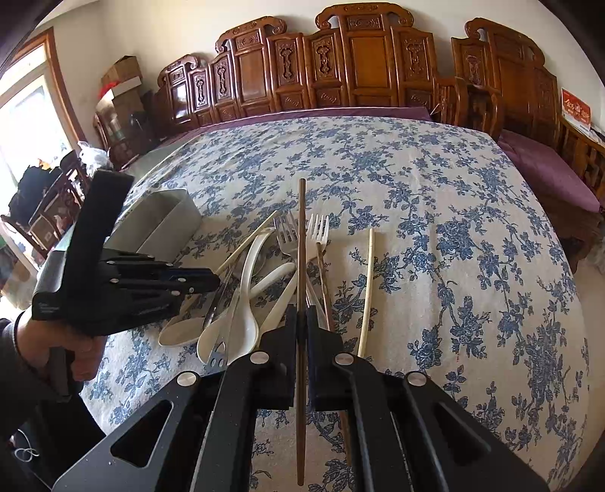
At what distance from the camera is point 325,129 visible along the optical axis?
506 mm

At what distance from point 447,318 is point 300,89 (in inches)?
53.49

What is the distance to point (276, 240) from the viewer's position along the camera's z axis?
0.273 meters

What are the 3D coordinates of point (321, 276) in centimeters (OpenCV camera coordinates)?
(1.9, 2.0, 21.9)

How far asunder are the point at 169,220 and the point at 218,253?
0.268 ft

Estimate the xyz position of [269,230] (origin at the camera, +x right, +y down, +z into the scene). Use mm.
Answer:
(-36, -29, 268)

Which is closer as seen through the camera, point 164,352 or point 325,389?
point 325,389

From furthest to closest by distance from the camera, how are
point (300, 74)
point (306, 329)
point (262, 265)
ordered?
point (300, 74), point (262, 265), point (306, 329)

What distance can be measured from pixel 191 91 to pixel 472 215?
1.904 metres

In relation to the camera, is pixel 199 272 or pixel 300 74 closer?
pixel 199 272

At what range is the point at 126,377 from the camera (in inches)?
6.98

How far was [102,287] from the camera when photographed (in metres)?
0.113

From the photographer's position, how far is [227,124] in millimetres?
1252

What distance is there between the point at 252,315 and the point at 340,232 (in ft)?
0.444

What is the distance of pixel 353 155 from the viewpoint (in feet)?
1.271

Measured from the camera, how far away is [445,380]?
13.5cm

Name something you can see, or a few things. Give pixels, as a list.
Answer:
- brown chopstick (301,242)

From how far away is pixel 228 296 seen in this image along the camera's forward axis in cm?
23.1
